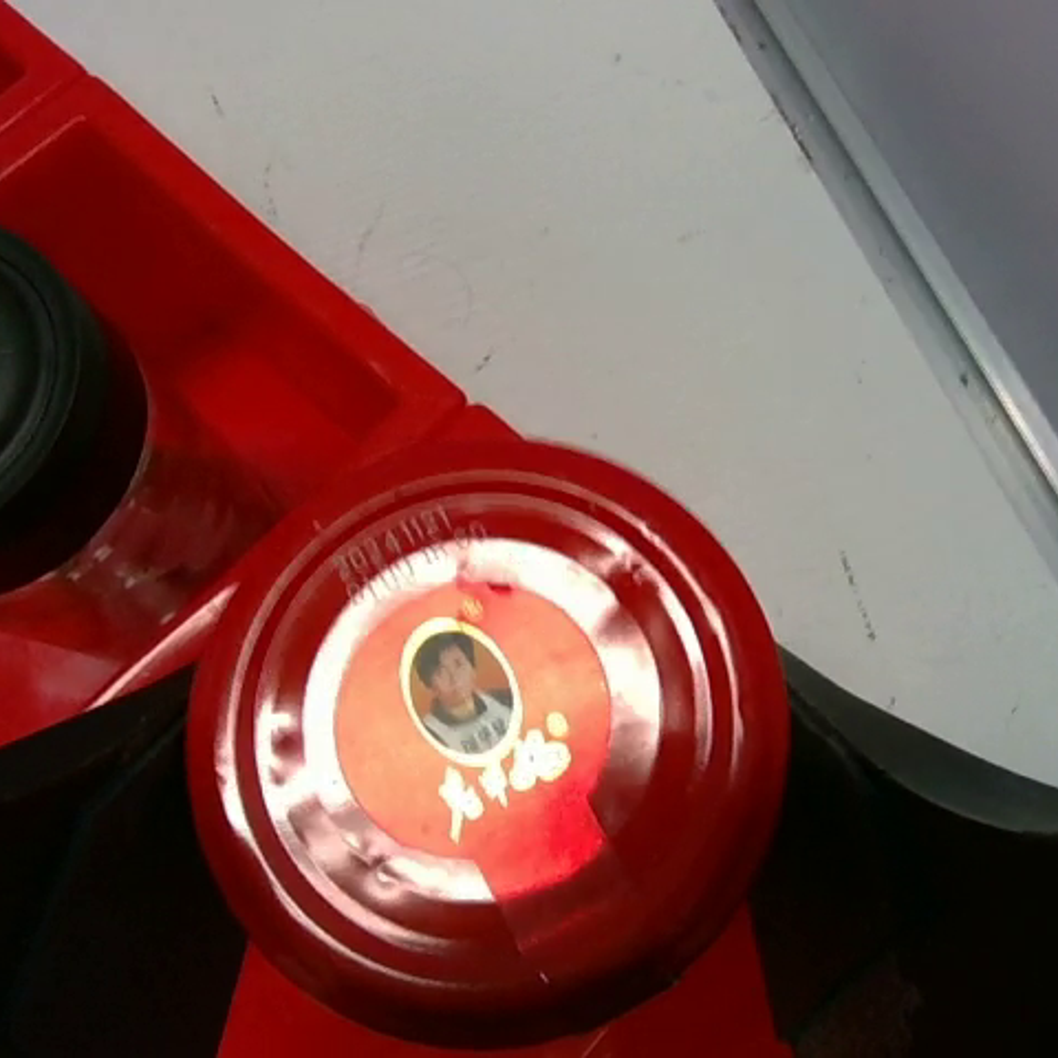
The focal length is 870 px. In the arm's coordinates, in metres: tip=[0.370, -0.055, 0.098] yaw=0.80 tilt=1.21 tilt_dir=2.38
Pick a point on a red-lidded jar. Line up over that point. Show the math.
Red-lidded jar: pixel (492, 739)
Going straight down, the gripper lands at: (508, 638)
Gap right in the image ~ 0.003 m
Gap up in the image ~ -0.023 m
Image right, in the arm's axes = (cos(yaw), sin(yaw)) = (cos(0.80), sin(0.80)) = (0.697, 0.717)
Image up, in the arm's axes = (-sin(yaw), cos(yaw)) = (-0.717, 0.697)
Move = gap right * image right + gap up * image up = 0.003 * (0.697, 0.717) + (-0.023) * (-0.717, 0.697) = (0.019, -0.014) m
Goal = tip + move = (0.370, -0.055) + (0.019, -0.014) = (0.389, -0.069) m
Length of the move = sqrt(0.019**2 + (-0.014)**2) = 0.024 m
Lined up to begin with (within 0.02 m)? 0.024 >= 0.02, so no
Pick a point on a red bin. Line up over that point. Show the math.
Red bin: pixel (292, 311)
Going straight down, the gripper lands at: (508, 638)
Gap right in the image ~ -0.047 m
Gap up in the image ~ 0.070 m
Image right, in the arm's axes = (cos(yaw), sin(yaw)) = (cos(0.80), sin(0.80)) = (0.697, 0.717)
Image up, in the arm's axes = (-sin(yaw), cos(yaw)) = (-0.717, 0.697)
Move = gap right * image right + gap up * image up = -0.047 * (0.697, 0.717) + 0.070 * (-0.717, 0.697) = (-0.083, 0.015) m
Goal = tip + move = (0.370, -0.055) + (-0.083, 0.015) = (0.287, -0.040) m
Length of the move = sqrt((-0.083)**2 + 0.015**2) = 0.084 m
Lined up to begin with (within 0.02 m)? 0.084 >= 0.02, so no
